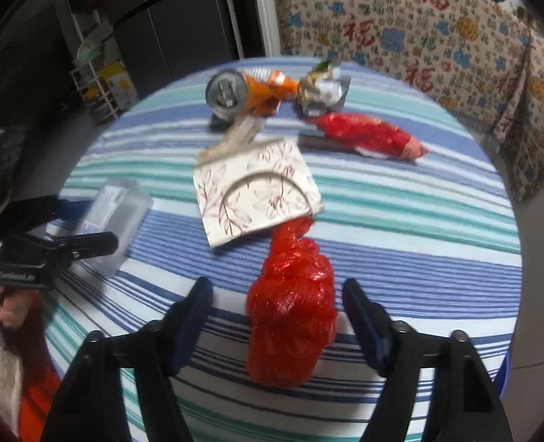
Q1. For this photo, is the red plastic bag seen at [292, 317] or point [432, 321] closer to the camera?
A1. red plastic bag seen at [292, 317]

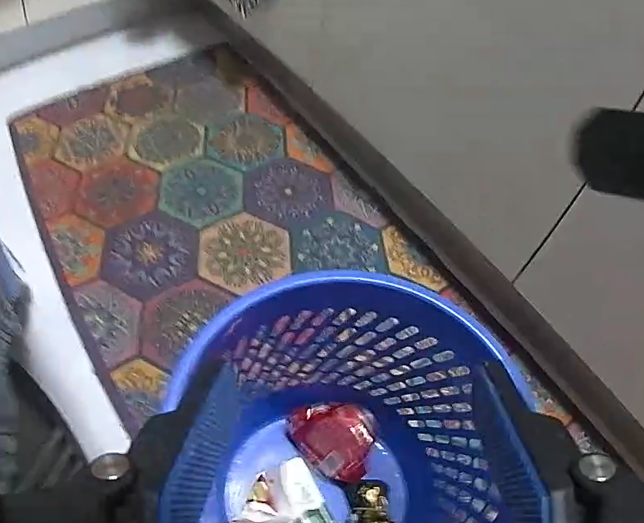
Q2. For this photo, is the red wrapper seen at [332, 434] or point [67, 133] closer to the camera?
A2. red wrapper seen at [332, 434]

